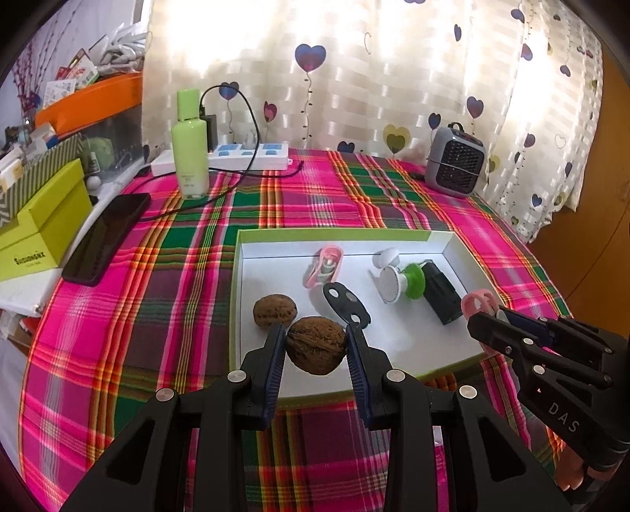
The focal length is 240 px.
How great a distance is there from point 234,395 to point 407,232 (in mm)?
225

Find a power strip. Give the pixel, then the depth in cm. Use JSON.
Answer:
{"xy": [240, 157], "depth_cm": 35.4}

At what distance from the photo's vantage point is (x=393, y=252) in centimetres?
22.8

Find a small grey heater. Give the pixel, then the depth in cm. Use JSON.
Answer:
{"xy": [456, 163], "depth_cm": 36.4}

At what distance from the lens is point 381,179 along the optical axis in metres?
0.408

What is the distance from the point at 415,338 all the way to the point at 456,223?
0.825ft

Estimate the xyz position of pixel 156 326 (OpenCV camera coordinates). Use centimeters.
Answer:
(-13.2, 4.8, 16.6)

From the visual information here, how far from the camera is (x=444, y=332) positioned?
0.194 m

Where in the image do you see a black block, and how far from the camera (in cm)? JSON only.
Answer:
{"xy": [440, 294], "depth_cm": 20.4}

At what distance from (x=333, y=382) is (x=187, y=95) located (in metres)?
0.331

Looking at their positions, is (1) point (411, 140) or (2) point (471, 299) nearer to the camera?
(2) point (471, 299)

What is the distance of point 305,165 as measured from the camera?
409mm

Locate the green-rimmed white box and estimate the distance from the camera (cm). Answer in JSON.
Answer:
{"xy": [335, 236], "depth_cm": 22.8}

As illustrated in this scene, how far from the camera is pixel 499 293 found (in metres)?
0.236

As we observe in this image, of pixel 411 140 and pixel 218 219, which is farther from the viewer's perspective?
pixel 411 140

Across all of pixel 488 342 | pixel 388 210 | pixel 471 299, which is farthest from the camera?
pixel 388 210

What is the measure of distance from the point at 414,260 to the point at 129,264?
12.26 inches

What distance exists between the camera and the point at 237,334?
16.0 centimetres

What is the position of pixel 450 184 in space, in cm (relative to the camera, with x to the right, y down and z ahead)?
(25.8, -15.9, 39.1)

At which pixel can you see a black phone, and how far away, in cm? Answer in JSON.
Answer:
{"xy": [108, 236], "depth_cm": 21.4}

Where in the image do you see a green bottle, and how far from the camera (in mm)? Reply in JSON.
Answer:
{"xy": [191, 151], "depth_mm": 251}

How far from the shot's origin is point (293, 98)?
41.5 cm

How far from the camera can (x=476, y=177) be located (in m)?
0.375
